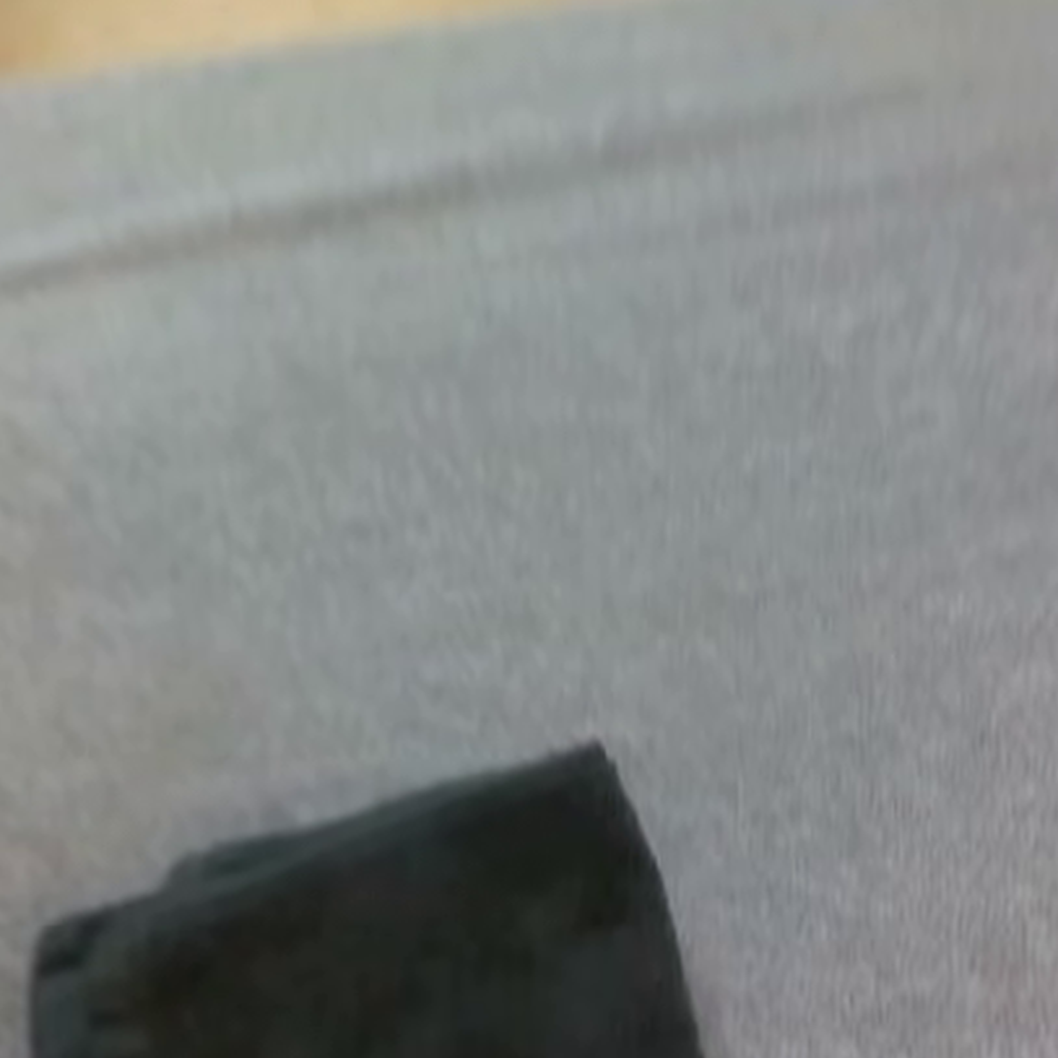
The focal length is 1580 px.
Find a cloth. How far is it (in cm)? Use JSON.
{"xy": [443, 973], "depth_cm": 34.8}
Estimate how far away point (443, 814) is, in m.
0.366
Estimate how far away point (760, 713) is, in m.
0.397
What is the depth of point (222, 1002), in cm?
34.8
